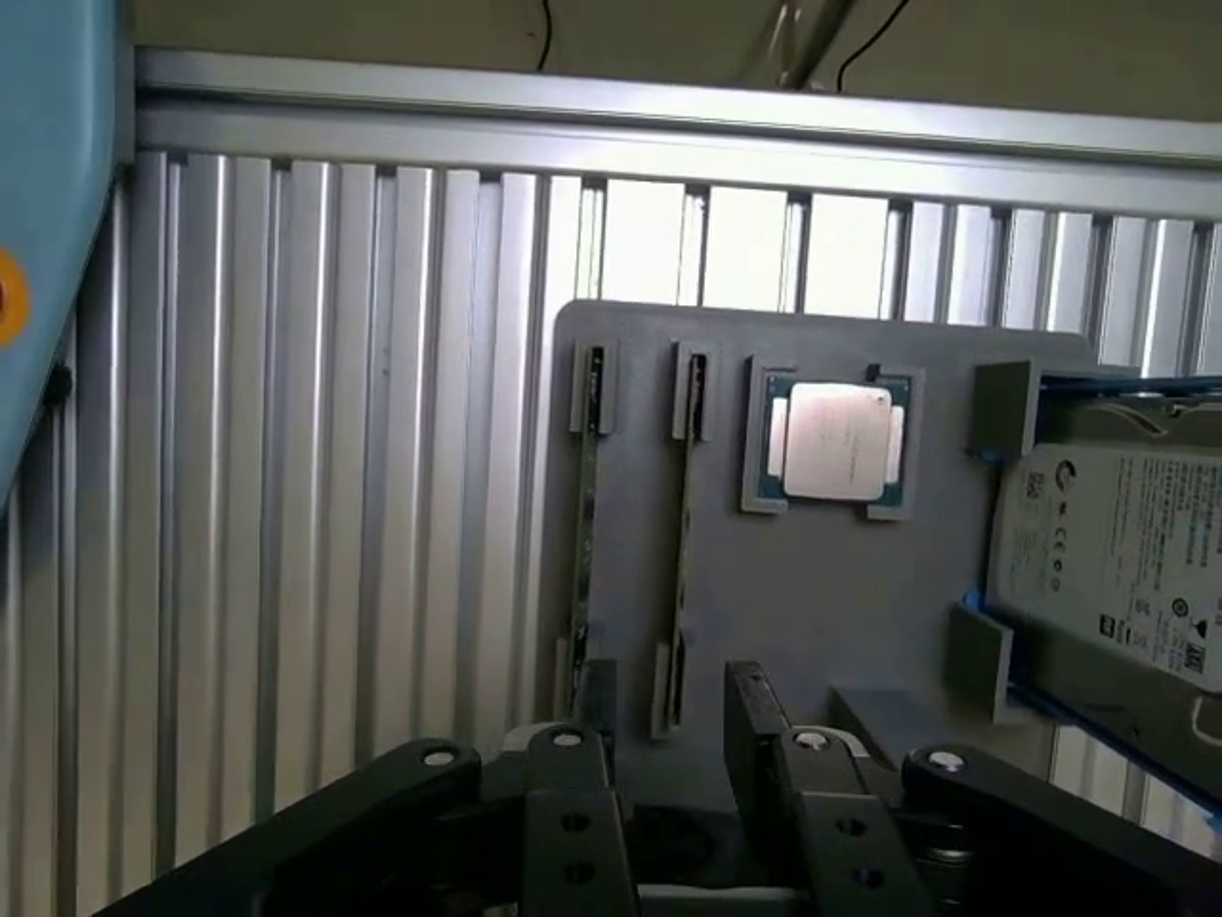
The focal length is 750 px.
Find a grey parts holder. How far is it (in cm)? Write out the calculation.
Pixel: (825, 593)
Opposite edges: (544, 547), (978, 577)
Apparent span = sqrt((978 - 544)^2 + (577 - 547)^2) = 435 px
True span: about 17.1 cm
Depth = focal length * true span / apparent span = 750 * 17.1 / 435 = 29.5 cm
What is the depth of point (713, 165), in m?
0.29
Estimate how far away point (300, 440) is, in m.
0.30
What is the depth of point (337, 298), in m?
0.29
